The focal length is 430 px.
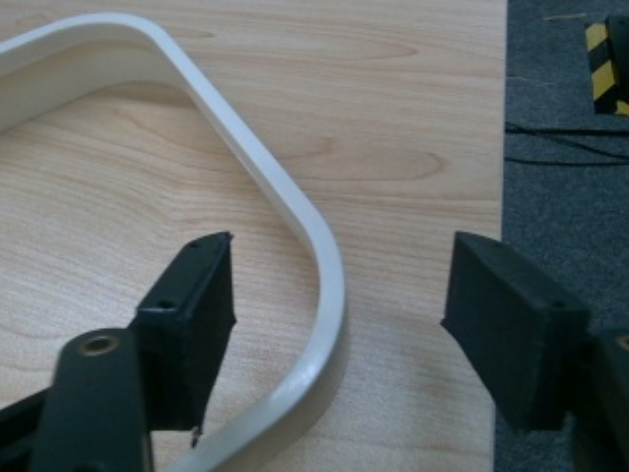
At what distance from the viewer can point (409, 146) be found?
16.5 centimetres

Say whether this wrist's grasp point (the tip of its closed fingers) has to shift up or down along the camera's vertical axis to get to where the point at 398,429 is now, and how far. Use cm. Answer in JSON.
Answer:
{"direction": "down", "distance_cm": 4.6}

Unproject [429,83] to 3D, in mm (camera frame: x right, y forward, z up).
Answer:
(49, 182, 65)

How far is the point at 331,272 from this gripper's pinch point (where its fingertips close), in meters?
0.011

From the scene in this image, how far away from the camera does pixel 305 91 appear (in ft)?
0.602

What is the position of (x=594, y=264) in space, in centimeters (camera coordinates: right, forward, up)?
(51.9, 79.7, -5.3)

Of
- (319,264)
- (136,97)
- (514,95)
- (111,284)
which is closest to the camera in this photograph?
(319,264)

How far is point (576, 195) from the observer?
2.851 feet

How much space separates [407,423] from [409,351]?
2.0cm

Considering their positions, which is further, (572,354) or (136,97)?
(136,97)

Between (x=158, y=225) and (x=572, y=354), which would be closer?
(x=572, y=354)

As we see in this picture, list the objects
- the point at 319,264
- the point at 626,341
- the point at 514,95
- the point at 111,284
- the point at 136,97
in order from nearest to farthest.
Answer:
the point at 626,341 → the point at 319,264 → the point at 111,284 → the point at 136,97 → the point at 514,95

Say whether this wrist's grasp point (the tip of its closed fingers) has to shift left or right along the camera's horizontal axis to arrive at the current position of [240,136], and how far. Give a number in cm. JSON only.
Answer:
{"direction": "left", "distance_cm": 2.9}

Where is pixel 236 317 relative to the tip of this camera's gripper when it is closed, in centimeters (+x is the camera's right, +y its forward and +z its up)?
(-3.1, 2.2, -1.9)

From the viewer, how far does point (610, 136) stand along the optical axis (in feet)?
3.073

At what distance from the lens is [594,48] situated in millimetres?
1061

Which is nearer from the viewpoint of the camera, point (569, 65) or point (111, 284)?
point (111, 284)

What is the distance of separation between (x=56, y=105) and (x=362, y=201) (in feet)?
0.470

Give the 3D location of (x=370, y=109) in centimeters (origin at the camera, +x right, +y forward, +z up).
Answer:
(2.3, 17.6, 5.2)

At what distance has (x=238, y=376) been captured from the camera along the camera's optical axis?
4.91 inches

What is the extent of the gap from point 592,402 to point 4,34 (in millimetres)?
287

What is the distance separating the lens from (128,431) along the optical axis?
0.160 feet

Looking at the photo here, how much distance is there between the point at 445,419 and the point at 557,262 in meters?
0.802

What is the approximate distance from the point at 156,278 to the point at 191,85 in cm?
6.6

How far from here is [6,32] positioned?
0.219m

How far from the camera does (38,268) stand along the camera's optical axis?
5.77 inches

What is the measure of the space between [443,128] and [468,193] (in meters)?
0.032
